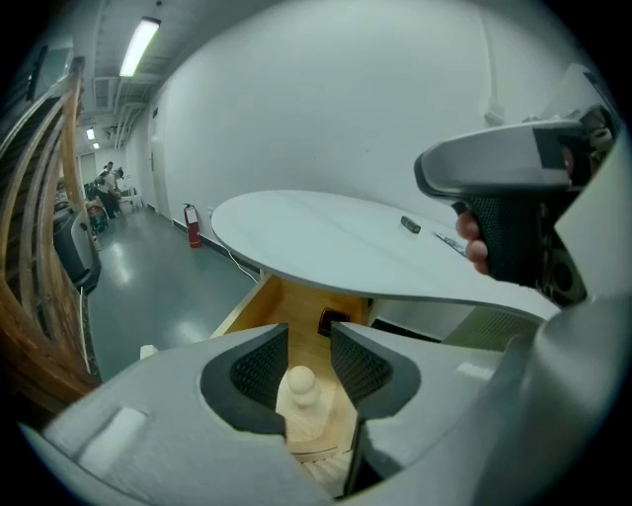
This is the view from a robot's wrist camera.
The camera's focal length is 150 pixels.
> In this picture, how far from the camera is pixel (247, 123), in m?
Approx. 0.693 meters
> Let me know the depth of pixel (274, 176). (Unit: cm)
Approx. 78.4 centimeters
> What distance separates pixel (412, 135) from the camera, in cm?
Approx. 45.4 centimeters
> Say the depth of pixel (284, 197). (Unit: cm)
Approx. 42.6 centimeters
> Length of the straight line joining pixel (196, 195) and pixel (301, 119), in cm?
Approx. 121.9 centimeters
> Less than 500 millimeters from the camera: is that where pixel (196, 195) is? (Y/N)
N
